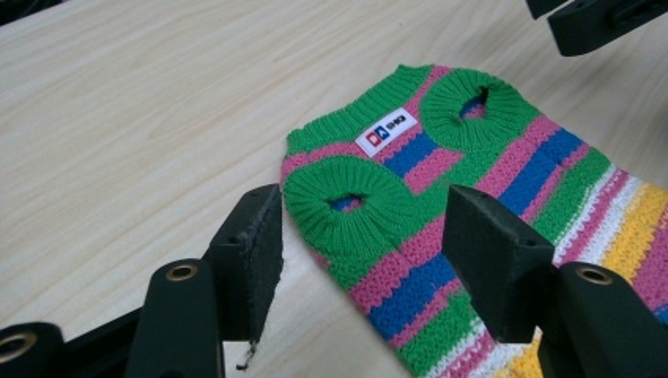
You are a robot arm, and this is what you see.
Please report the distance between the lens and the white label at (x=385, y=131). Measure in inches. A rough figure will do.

about 8 in

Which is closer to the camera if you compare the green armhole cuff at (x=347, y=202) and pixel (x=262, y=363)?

pixel (x=262, y=363)

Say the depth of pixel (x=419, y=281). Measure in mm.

about 156 mm

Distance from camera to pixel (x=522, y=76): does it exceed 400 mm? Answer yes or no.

no

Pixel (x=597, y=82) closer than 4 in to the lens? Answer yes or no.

no

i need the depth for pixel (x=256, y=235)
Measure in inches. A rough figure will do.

about 3 in

